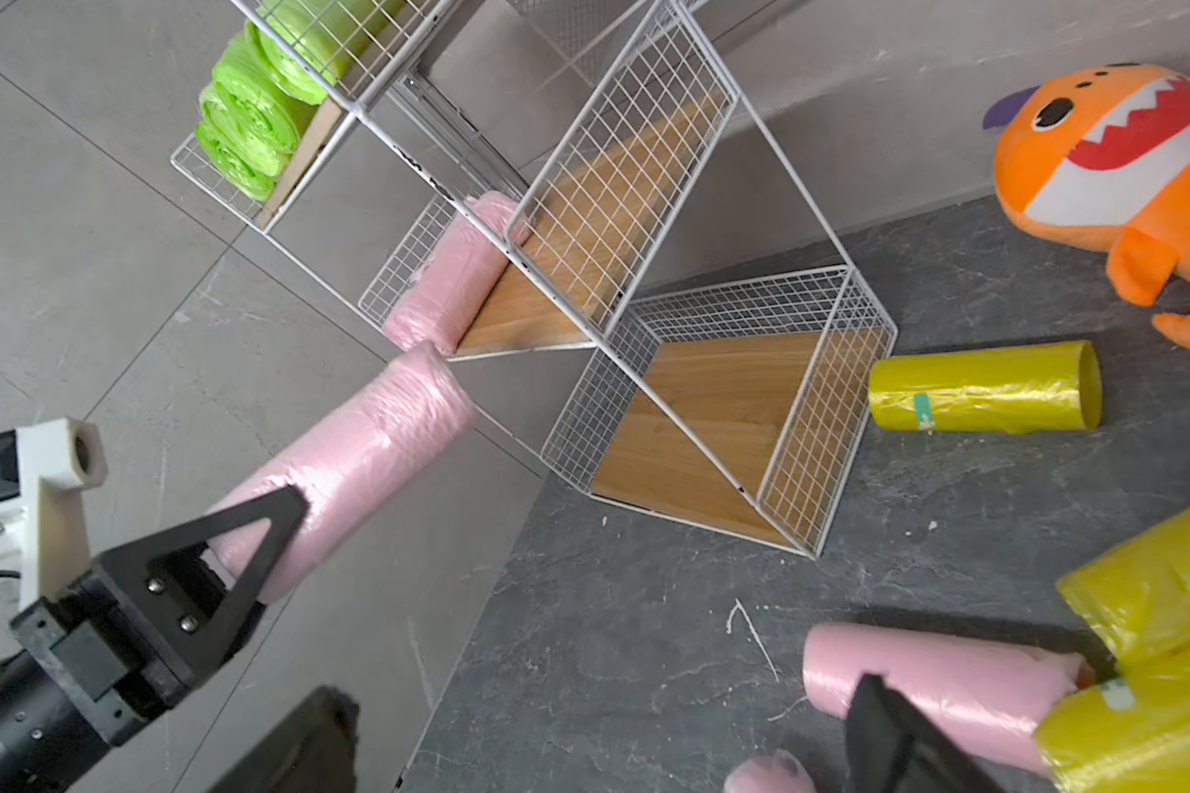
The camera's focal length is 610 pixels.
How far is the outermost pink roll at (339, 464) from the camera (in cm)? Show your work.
Actual span ≈ 5.0 cm
Edge pixels: (310, 429), (376, 509)
Span in the image = √((376 − 310)² + (509 − 429)²) = 104 px
Depth = focal length × actual span ÷ span in the image = 610 × 5.0 ÷ 104 = 29.3 cm
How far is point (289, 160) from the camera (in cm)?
35.2
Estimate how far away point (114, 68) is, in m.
0.602
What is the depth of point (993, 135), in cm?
52.2
